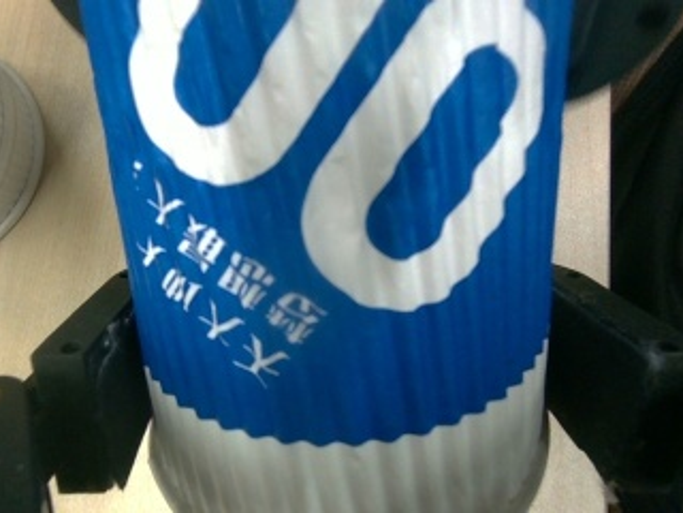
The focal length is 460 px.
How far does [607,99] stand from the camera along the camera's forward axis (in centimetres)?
15.7

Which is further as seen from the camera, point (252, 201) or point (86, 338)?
point (86, 338)

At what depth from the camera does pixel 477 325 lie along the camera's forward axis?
5.1cm

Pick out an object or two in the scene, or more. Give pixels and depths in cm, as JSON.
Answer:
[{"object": "blue-and-white paper cup", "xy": [338, 244], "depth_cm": 4.3}]

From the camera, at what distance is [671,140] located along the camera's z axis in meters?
0.21

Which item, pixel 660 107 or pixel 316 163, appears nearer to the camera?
pixel 316 163

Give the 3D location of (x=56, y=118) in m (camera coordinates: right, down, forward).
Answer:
(-0.096, -0.046, 0.147)

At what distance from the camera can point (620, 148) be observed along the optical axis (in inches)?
8.49

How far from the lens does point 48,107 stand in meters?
0.15

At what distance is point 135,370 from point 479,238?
5.8 cm

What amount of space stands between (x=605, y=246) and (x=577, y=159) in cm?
2.9

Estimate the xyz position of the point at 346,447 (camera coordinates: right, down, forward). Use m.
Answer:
(0.000, 0.021, 0.050)

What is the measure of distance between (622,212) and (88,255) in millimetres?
205

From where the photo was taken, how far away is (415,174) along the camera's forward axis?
4.2 cm

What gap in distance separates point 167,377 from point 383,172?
0.117 ft

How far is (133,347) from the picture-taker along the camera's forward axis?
7.3cm

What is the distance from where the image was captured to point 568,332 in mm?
76

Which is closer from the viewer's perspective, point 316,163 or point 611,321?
point 316,163
